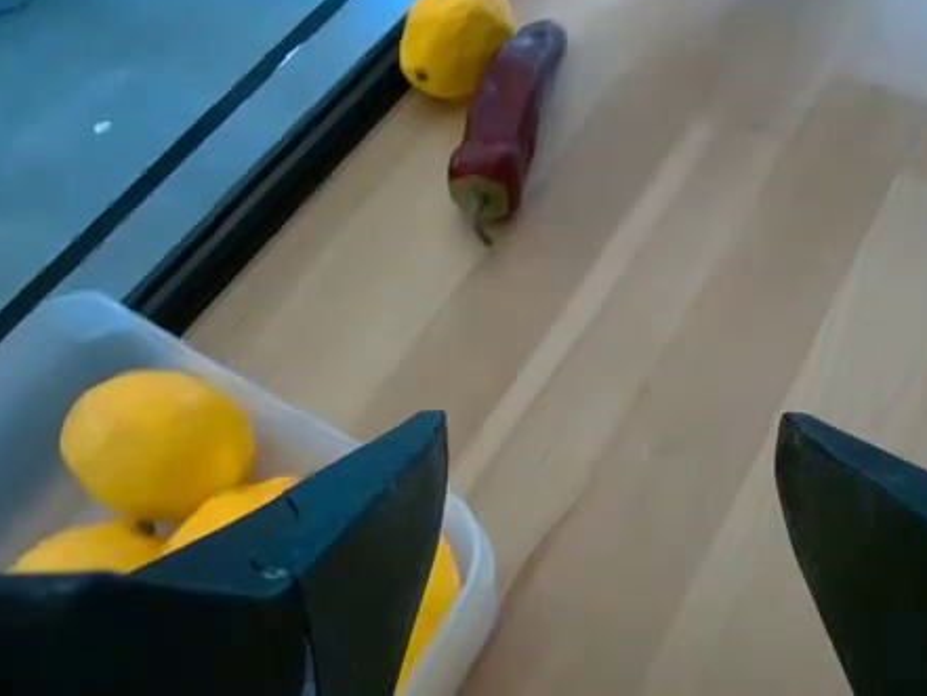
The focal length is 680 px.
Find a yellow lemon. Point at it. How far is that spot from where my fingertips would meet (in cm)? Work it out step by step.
Where the fingertips would meet: pixel (620, 443), depth: about 11.0 cm
Yellow lemon: pixel (104, 547), depth: about 21.3 cm
Forward = object depth - fingertip depth = 21.3 - 11.0 = 10.3 cm
Right of the fingertips: about -15.3 cm
Down from the fingertips: about 5.2 cm
Total distance = sqrt(forward^2 + right^2 + down^2) = sqrt(10.3^2 + (-15.3)^2 + 5.2^2) = 19.2 cm
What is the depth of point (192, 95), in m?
1.801
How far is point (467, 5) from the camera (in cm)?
32.4
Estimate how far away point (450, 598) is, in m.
0.196
